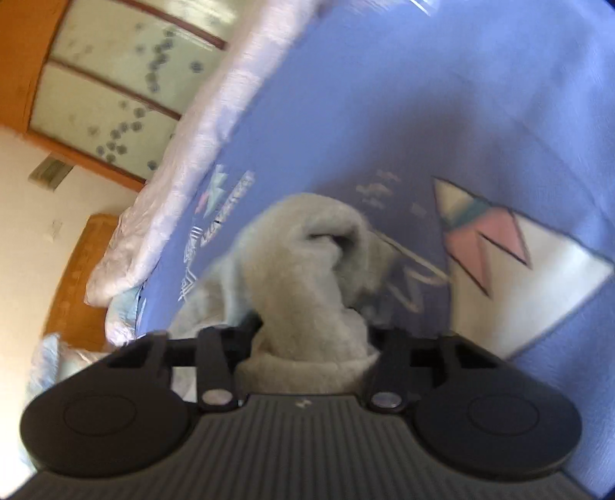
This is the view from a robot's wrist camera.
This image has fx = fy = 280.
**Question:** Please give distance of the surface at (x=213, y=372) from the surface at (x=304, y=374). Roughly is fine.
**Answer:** Close to 3 centimetres.

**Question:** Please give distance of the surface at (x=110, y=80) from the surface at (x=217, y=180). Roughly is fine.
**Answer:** Close to 181 centimetres.

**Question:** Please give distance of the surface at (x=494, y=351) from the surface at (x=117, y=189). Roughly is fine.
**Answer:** Close to 241 centimetres.

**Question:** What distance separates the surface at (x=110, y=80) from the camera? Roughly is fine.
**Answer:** It's 147 centimetres away.

